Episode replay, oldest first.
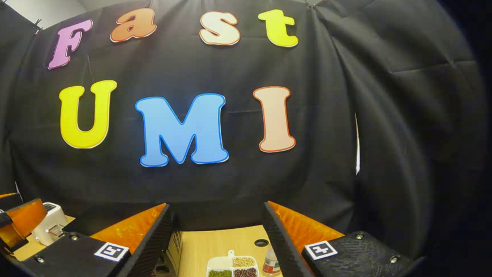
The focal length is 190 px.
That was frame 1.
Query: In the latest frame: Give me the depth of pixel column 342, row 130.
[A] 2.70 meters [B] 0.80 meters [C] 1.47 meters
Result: [B]
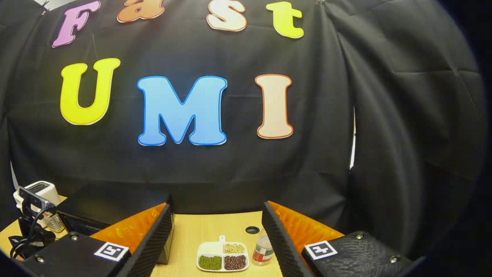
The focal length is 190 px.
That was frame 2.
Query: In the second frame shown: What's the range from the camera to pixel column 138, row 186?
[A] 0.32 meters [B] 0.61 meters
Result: [B]
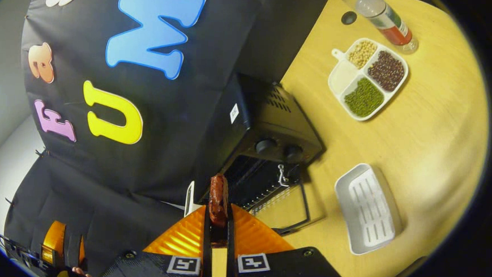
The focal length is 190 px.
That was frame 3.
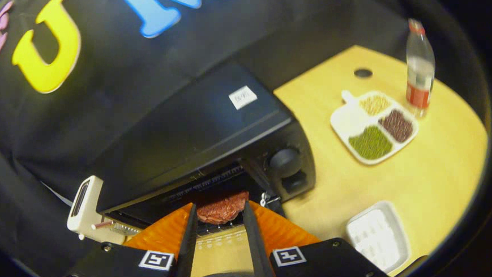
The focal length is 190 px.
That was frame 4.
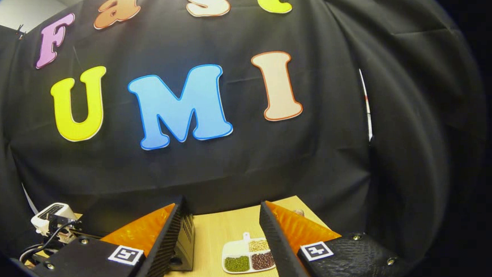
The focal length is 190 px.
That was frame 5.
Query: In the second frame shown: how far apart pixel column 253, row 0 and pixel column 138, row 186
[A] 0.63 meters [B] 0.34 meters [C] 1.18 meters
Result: [C]
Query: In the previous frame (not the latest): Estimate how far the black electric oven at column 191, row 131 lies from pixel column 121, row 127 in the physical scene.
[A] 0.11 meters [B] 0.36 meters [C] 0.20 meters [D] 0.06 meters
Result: [B]
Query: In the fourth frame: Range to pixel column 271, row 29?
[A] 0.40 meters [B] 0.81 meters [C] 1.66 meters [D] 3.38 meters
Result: [A]
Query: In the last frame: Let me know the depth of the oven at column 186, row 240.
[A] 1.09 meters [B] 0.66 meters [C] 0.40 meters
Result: [C]
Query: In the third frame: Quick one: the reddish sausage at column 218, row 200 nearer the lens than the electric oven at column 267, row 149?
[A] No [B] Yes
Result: [B]
